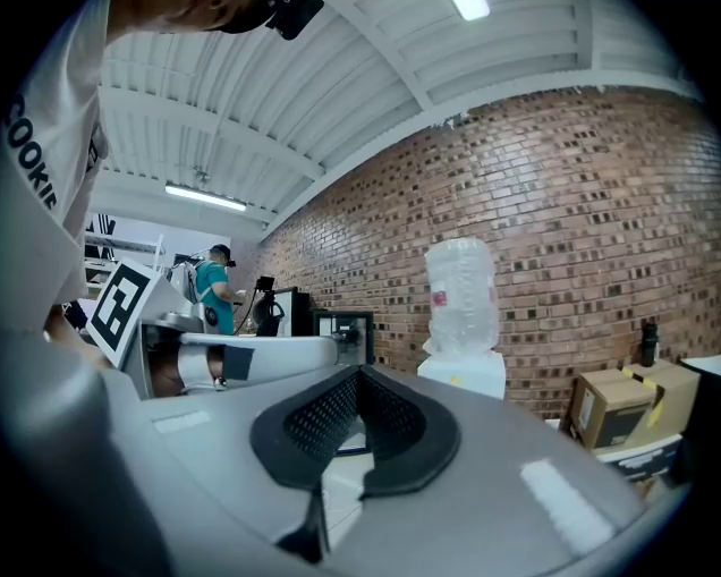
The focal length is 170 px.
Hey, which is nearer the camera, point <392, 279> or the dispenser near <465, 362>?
dispenser near <465, 362>
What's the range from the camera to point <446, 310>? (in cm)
55.8
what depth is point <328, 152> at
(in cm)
168.9
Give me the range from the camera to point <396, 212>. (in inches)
45.1
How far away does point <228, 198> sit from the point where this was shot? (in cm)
174.0
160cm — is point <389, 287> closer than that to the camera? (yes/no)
yes
